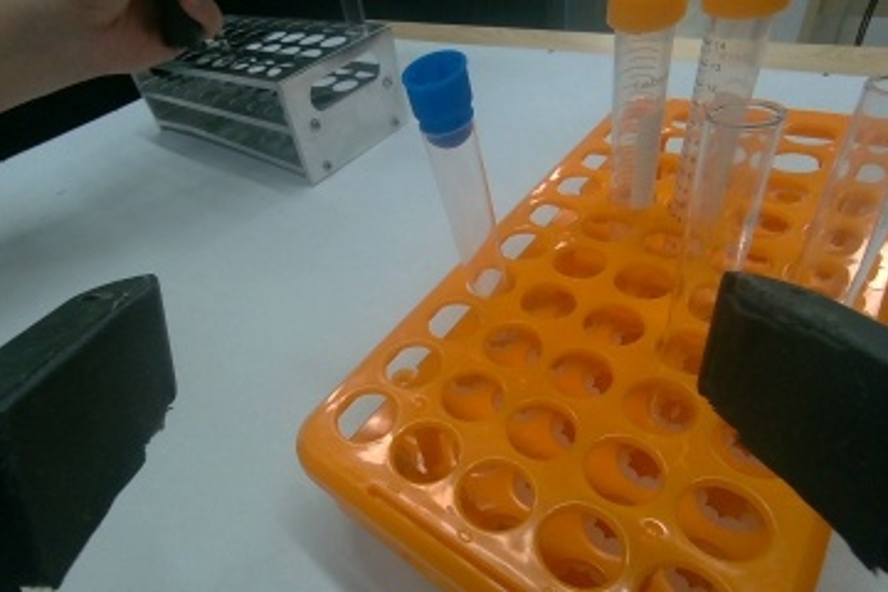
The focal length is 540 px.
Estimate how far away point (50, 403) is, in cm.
6.2
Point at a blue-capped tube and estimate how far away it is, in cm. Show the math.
Pixel: (435, 77)
Edges: (434, 178), (485, 169)
Size in the image = √((485 − 434)² + (178 − 169)²) = 52 px
Physical size ≈ 1.4 cm
Depth = focal length × physical size ÷ size in the image = 540 × 1.4 ÷ 52 = 14.5 cm
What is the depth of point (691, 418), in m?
0.139
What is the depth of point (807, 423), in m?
0.070
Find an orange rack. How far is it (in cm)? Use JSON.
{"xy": [519, 442], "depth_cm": 14.5}
